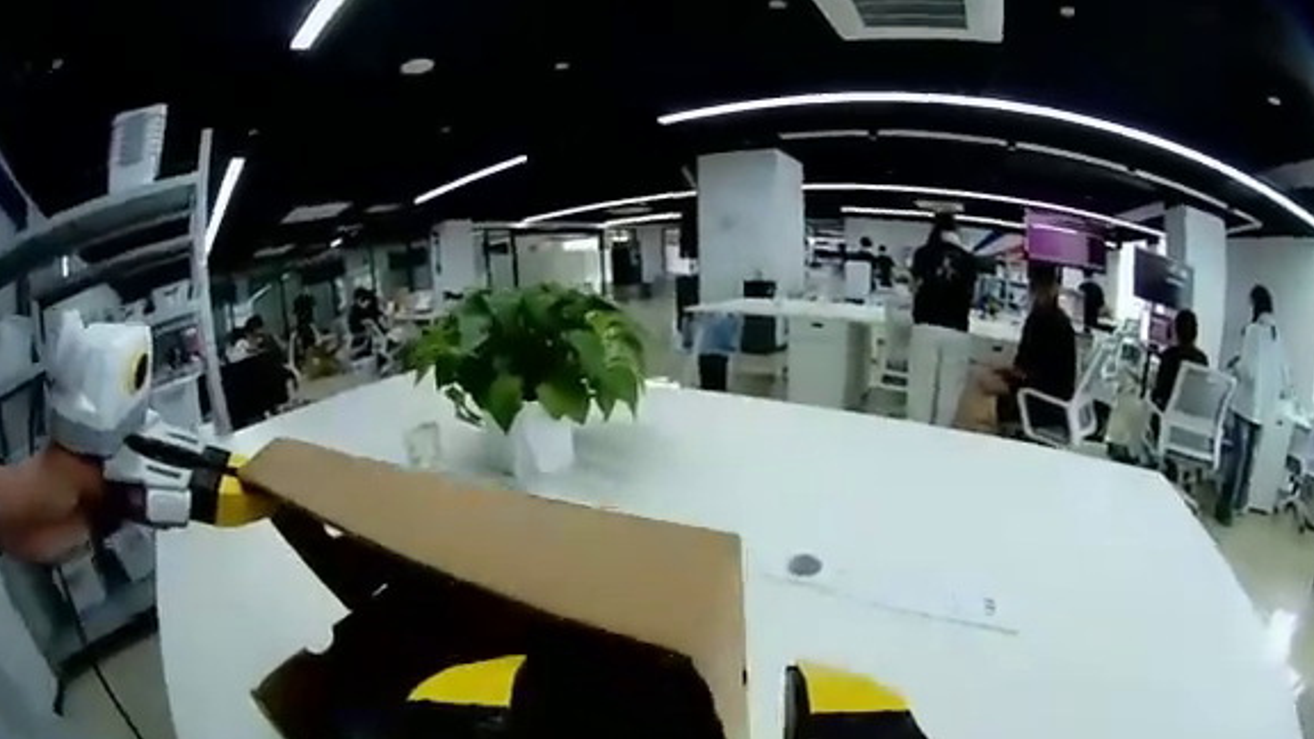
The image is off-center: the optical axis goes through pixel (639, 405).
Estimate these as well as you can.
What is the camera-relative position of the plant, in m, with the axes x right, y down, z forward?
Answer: -0.134, -0.127, 0.641
